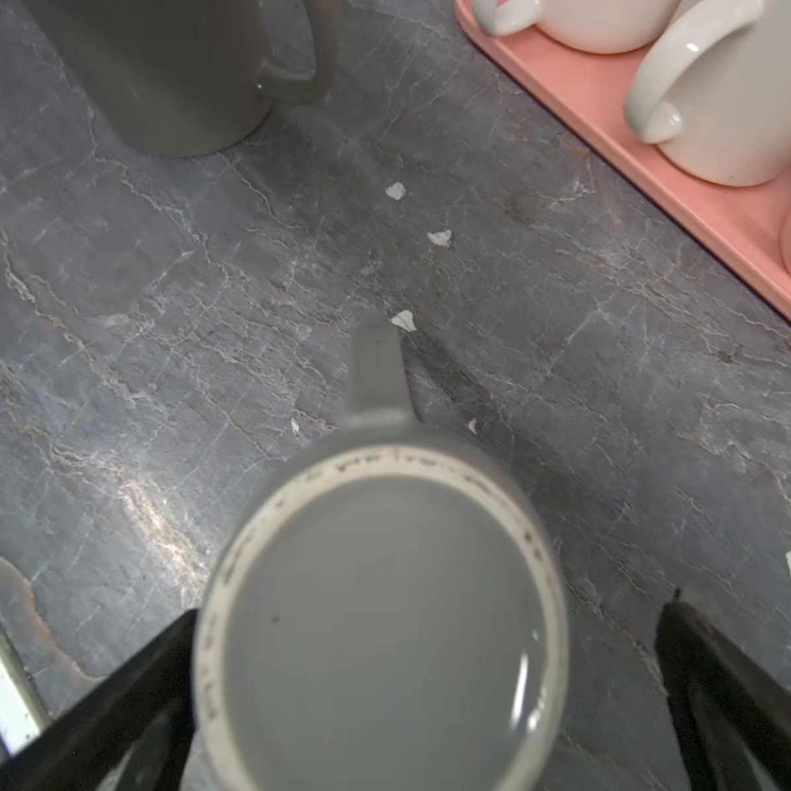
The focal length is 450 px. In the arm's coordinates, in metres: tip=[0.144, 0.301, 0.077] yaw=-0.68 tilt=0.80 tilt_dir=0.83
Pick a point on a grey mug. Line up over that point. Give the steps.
Grey mug: at (182, 80)
Spot straight below the gripper: (430, 635)
Offset right in the picture ≈ -0.093 m
Offset up in the picture ≈ 0.173 m
Picture right, in the arm's axes = (cos(yaw), sin(yaw)) = (cos(-0.68), sin(-0.68)) = (0.778, -0.629)
Picture up, in the arm's axes = (-sin(yaw), cos(yaw)) = (0.629, 0.778)
Move = offset right × picture right + offset up × picture up = -0.093 × (0.778, -0.629) + 0.173 × (0.629, 0.778) = (0.036, 0.193) m
New position = tip + move = (0.144, 0.301) + (0.036, 0.193) = (0.180, 0.494) m
Length of the move = √(0.036² + 0.193²) = 0.196 m
Lined up before the move (within 0.02 m)? 0.196 ≥ 0.02, so no
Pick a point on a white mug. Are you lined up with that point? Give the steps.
White mug: at (754, 72)
Spot straight below the gripper: (430, 635)
Offset right in the picture ≈ 0.121 m
Offset up in the picture ≈ 0.171 m
Picture right, in the arm's axes = (cos(yaw), sin(yaw)) = (cos(-0.68), sin(-0.68)) = (0.778, -0.629)
Picture up, in the arm's axes = (-sin(yaw), cos(yaw)) = (0.629, 0.778)
Move = offset right × picture right + offset up × picture up = 0.121 × (0.778, -0.629) + 0.171 × (0.629, 0.778) = (0.202, 0.057) m
New position = tip + move = (0.144, 0.301) + (0.202, 0.057) = (0.346, 0.358) m
Length of the move = √(0.202² + 0.057²) = 0.210 m
Lined up (within 0.02 m)? 0.210 ≥ 0.02, so no
